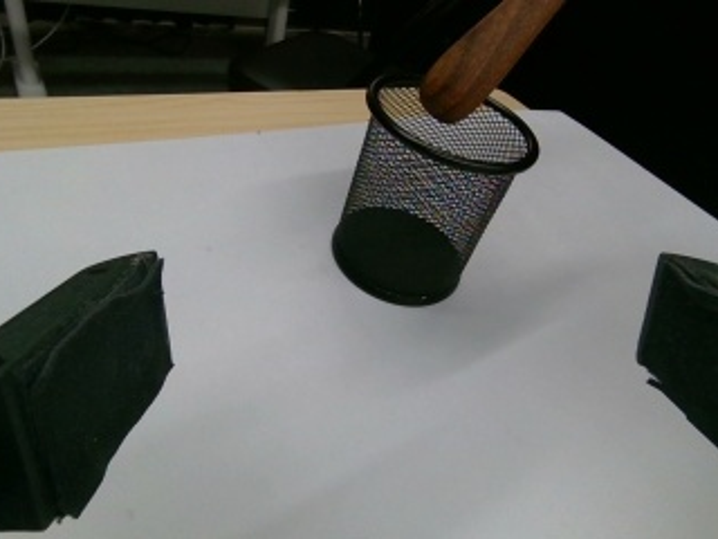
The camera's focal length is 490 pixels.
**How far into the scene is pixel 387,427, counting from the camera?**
22.1 centimeters

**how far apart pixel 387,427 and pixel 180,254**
14.1 centimeters

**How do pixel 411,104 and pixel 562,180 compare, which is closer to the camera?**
pixel 411,104

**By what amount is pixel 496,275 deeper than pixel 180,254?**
5.7 centimeters

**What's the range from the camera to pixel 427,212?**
23.5 centimeters

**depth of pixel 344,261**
28.4 centimeters

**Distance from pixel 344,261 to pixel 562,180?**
26.7 centimeters

